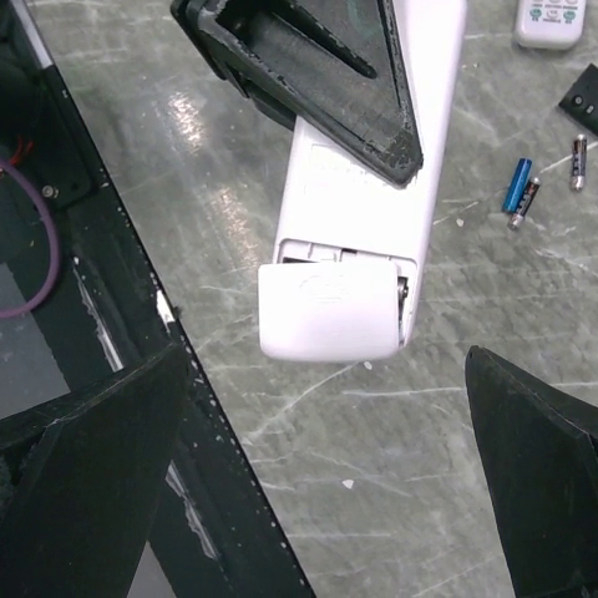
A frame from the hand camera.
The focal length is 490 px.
Question: Figure out whether the black remote at (597, 102) lies left or right of the hand.
Answer: Going by the photo, right.

Question: how far do the fingers have to go forward to get to the blue battery at (525, 165)
In centimeters, please. No need to be exact.
Answer: Around 25 centimeters forward.

Question: Relative to where the hand is now, is the blue battery at (525, 165) left or right?
Answer: Right, judging by the image.

Question: Does reaching the remote control at (552, 24) mean moving the hand left or right?
Answer: My answer: right.

